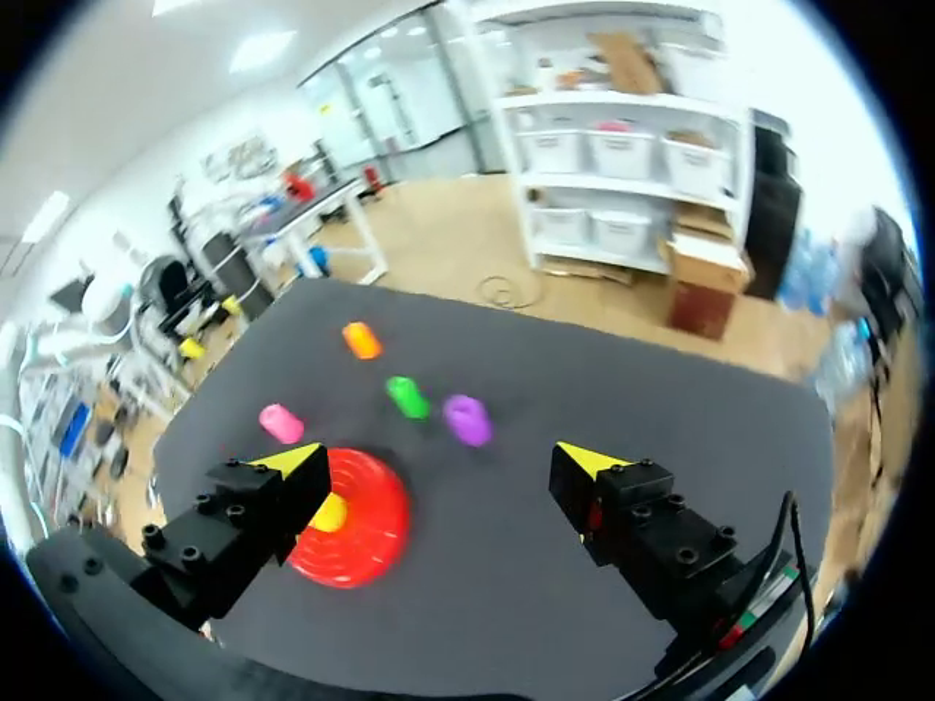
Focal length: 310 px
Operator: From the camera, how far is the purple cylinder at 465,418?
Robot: 313mm
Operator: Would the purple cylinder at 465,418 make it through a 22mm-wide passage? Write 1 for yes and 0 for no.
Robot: 0
